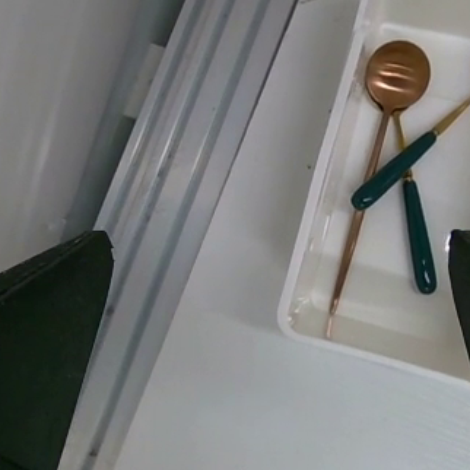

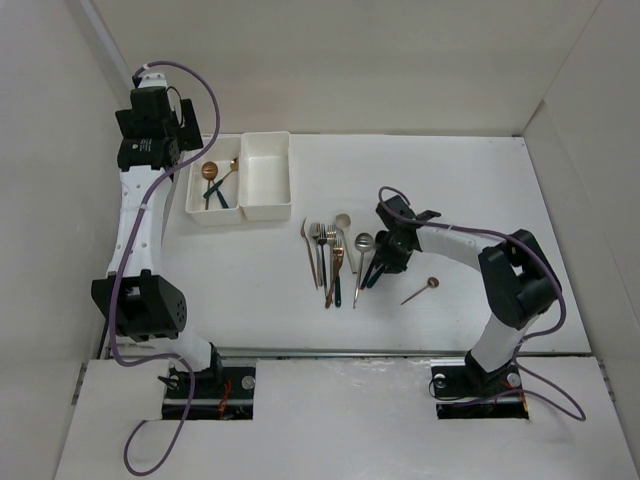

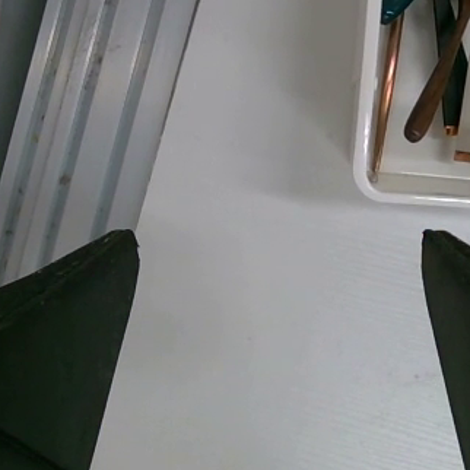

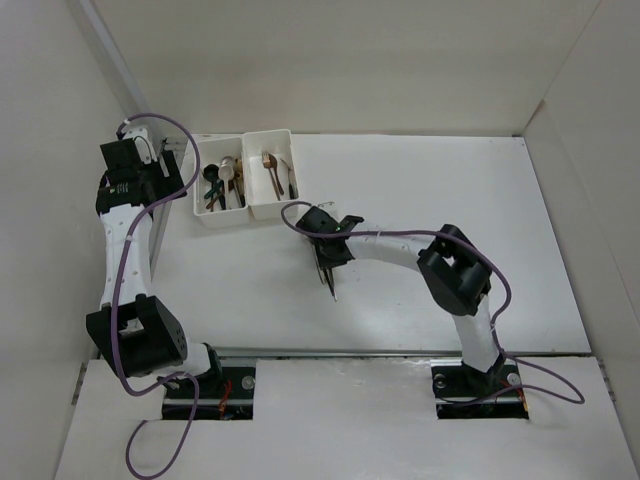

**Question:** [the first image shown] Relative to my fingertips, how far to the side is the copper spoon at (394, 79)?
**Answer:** The lateral move that lines the hand up with the copper spoon at (394, 79) is 0.080 m to the right.

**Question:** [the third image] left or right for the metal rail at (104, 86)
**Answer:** For alignment with the metal rail at (104, 86), the direction of travel is left.

